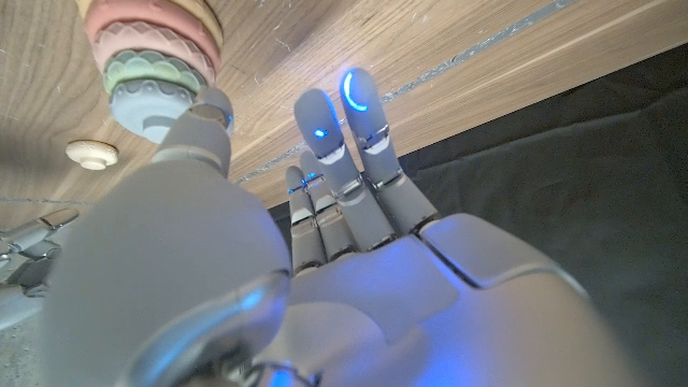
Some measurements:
Between the surface at (426,189) and the surface at (510,18), the object deeper in the scene is the surface at (426,189).
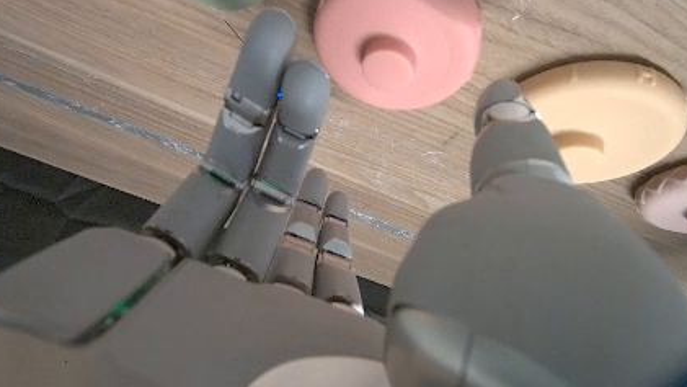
Between the surface at (563,149) and the surface at (640,69), the object deeper in the scene is the surface at (563,149).
